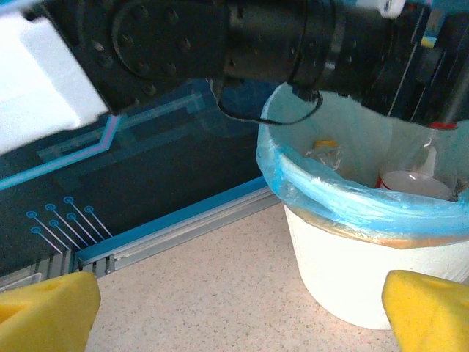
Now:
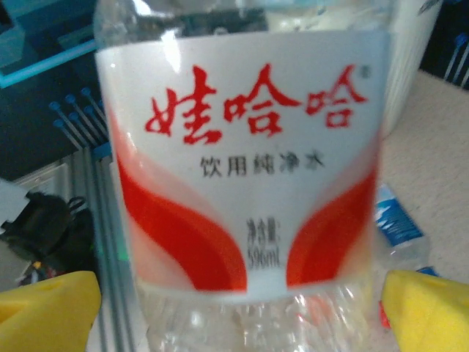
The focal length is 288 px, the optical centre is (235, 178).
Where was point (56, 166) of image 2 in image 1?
[30, 274]
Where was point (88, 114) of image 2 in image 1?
[71, 220]
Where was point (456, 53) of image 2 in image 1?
out of view
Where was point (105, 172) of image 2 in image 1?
hidden
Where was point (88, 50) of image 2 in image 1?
[72, 162]
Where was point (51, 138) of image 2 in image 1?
[27, 244]
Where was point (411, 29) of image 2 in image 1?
out of view
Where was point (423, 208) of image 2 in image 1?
out of view
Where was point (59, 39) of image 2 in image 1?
[39, 152]
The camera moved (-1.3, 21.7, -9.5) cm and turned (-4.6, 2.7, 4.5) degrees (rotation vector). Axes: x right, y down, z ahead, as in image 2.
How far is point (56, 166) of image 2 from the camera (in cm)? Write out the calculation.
Same point in image 1: (30, 274)
Lens distortion: small
With the camera's turn undone = (30, 274) rotated by (4.6, -2.7, -4.5) degrees = (22, 268)
Parallax in y = 268 - 166 = 102 px
Pixels from centre = 268 - 178 = 90 px
Depth = (focal length * move down - pixels from centre * move ahead) / parallax = (288 * 21.7 - 90 * (-9.5)) / 102 = (6249.6 - (-855)) / 102 = 7104.6 / 102 = 69.7 cm
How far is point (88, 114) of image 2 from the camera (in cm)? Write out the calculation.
Same point in image 1: (71, 220)
Lens distortion: small
With the camera's turn undone = (71, 220) rotated by (4.6, -2.7, -4.5) degrees = (57, 211)
Parallax in y = 211 - 114 = 97 px
Pixels from centre = 211 - 178 = 33 px
Depth = (focal length * move down - pixels from centre * move ahead) / parallax = (288 * 21.7 - 33 * (-9.5)) / 97 = (6249.6 - (-313.5)) / 97 = 6563.1 / 97 = 67.7 cm
